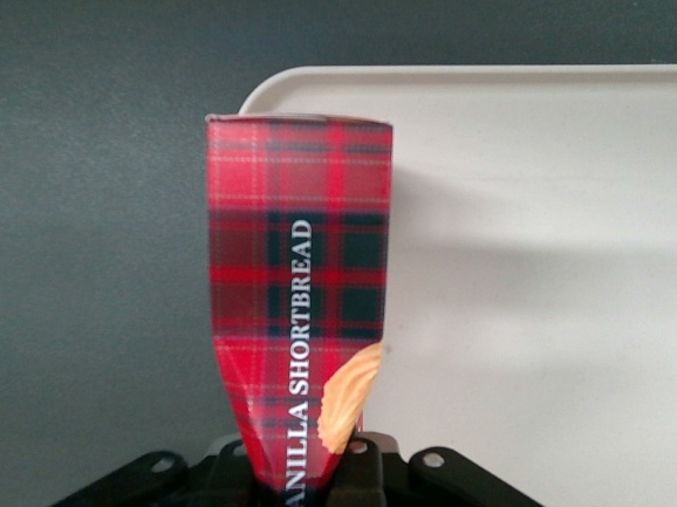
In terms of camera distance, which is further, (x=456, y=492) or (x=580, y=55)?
(x=580, y=55)

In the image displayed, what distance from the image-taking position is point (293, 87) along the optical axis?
0.20 meters

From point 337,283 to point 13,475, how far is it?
23.1 centimetres

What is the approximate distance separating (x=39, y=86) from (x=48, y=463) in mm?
183

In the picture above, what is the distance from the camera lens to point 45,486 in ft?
0.75

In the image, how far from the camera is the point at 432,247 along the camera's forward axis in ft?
0.71

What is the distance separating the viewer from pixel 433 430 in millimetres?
229

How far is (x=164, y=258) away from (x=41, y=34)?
11.2 centimetres

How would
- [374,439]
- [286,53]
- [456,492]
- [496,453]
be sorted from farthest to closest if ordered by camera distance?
1. [496,453]
2. [286,53]
3. [374,439]
4. [456,492]

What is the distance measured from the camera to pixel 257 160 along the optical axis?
0.321 feet

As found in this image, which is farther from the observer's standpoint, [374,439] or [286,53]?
[286,53]

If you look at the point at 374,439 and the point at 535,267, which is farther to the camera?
the point at 535,267

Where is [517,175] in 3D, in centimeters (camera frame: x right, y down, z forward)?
(8.5, -3.7, 21.6)

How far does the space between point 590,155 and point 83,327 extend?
10.14 inches

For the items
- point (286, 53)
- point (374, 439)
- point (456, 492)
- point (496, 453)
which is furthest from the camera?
point (496, 453)

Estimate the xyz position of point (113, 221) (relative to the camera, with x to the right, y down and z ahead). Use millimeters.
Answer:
(-106, -15, 214)

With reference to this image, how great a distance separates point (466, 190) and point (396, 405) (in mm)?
112

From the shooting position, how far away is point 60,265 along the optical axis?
21.5 centimetres

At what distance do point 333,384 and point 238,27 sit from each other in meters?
0.17

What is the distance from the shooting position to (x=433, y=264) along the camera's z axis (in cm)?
21.9

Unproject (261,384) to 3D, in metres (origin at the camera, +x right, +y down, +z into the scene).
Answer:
(-0.017, 0.030, 0.103)

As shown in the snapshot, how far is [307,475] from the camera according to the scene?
10.3 cm

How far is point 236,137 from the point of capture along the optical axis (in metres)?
0.10
